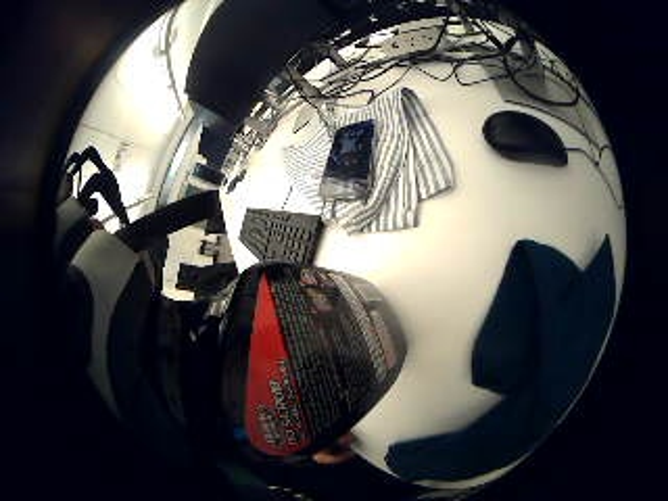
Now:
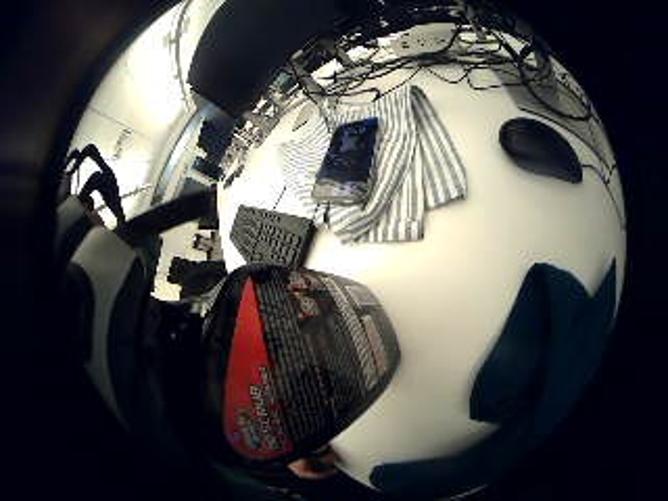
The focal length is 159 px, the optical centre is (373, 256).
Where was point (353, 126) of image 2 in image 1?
[352, 128]
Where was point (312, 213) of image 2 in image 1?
[319, 210]
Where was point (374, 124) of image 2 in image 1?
[371, 126]
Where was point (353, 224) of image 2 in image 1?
[357, 217]
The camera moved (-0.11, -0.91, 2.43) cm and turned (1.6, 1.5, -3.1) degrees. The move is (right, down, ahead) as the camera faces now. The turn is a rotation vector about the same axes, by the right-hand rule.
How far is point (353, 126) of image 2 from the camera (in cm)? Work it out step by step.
Same point in image 1: (352, 128)
Lens distortion: too large to triangulate
Estimated depth ≈ 20.7 cm
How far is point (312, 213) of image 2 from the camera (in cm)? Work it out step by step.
Same point in image 1: (319, 210)
Lens distortion: small
With the camera's turn undone = (319, 210) rotated by (-1.6, -1.5, 3.1) degrees = (317, 211)
Shift in x = 317 - 312 = 5 px, too small to triangulate
Estimated depth ≈ 20.6 cm
